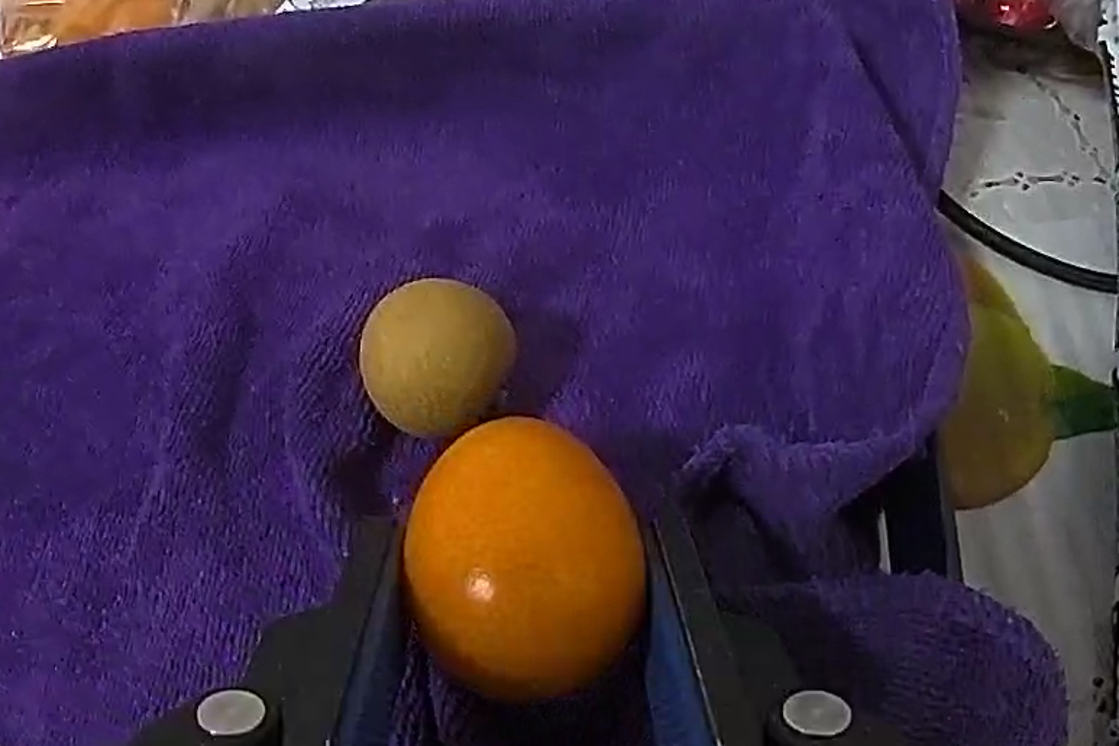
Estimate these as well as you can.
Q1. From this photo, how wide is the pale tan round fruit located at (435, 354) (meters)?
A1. Somewhere near 0.026 m.

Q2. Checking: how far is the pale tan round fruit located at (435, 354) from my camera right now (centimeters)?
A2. Roughly 14.5 cm from the viewpoint.

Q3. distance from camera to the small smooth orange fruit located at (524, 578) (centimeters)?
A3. Maybe 10.2 cm.

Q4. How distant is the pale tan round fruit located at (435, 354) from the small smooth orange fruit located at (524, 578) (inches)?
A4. Just about 2.0 in.

